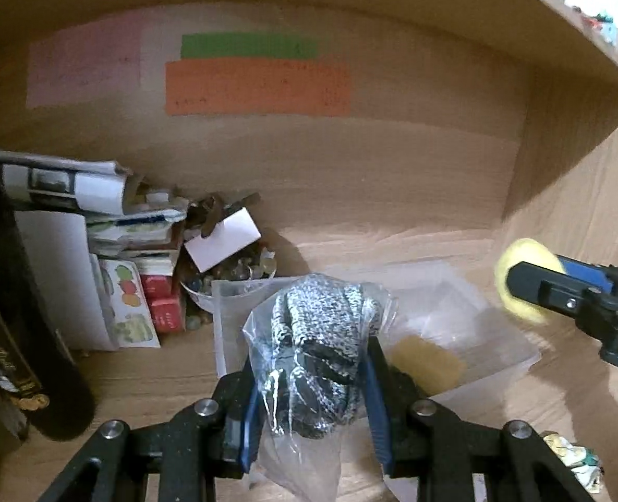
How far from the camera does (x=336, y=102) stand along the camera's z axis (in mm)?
341

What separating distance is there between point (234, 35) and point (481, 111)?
1.137 ft

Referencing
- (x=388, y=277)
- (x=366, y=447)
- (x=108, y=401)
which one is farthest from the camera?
(x=388, y=277)

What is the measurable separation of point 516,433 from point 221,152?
1.149 feet

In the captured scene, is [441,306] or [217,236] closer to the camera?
[217,236]

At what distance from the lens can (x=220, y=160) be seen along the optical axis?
0.339 m

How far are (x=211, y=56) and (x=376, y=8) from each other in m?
0.178

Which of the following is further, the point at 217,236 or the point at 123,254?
the point at 217,236

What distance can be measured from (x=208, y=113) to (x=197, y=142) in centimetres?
3.4

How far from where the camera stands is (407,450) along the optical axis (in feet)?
0.206

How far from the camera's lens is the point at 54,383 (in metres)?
0.167

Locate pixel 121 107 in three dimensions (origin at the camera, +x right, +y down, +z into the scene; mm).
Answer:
(-200, -155, 275)

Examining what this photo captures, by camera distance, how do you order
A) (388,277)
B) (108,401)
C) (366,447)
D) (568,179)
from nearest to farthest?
(366,447), (108,401), (388,277), (568,179)

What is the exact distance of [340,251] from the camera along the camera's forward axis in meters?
0.440

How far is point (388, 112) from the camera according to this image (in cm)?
36.2

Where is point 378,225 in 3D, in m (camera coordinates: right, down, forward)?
(0.096, -0.036, 0.438)

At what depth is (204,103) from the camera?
303mm

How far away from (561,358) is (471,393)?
0.231m

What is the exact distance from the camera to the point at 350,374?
9.9cm

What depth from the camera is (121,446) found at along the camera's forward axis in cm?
5.6

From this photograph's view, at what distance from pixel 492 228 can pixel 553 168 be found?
0.164 m

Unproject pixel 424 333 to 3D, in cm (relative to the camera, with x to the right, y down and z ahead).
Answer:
(13.2, 9.3, 34.2)

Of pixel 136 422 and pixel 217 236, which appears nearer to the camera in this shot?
pixel 136 422
